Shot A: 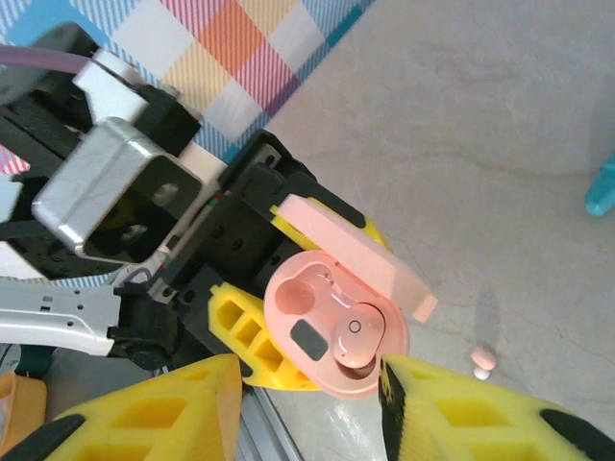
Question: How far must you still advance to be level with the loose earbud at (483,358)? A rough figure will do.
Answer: 0.17 m

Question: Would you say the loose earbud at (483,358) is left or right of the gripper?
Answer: right

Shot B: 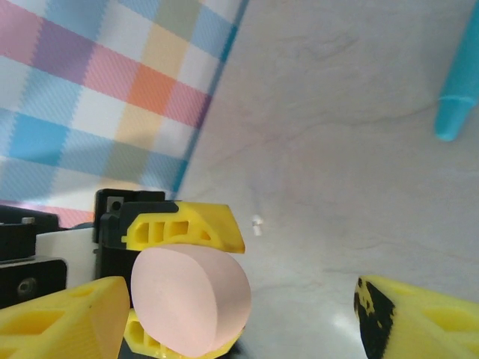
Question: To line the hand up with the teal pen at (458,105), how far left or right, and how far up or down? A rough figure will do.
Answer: right by 0.20 m / up by 0.02 m

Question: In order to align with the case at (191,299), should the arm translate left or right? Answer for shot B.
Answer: left

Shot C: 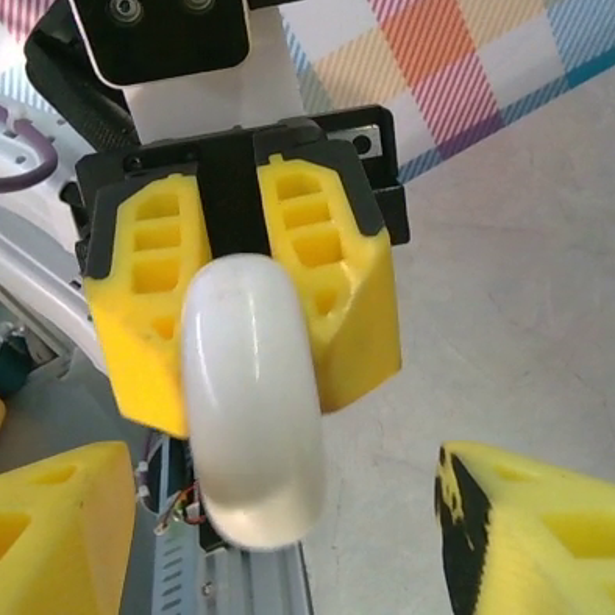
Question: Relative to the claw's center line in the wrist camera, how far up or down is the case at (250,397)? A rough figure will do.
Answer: up by 0.01 m

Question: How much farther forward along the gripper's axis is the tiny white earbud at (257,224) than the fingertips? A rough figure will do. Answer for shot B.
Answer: 0.32 m

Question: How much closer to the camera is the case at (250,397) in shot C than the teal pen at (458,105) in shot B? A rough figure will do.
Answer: 0.17 m

